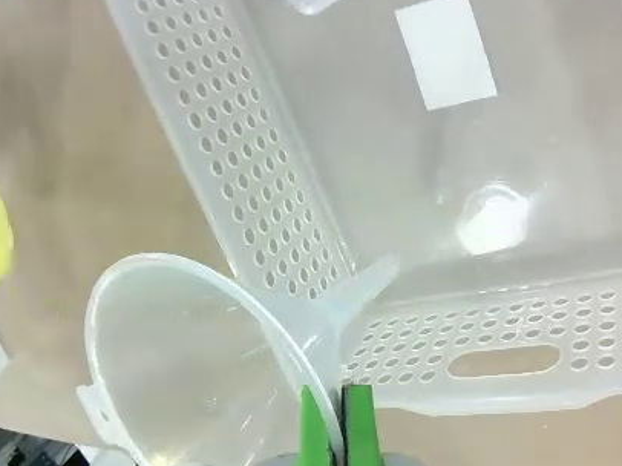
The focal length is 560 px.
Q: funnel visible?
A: yes
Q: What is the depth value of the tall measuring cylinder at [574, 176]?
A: no tall measuring cylinder in this image
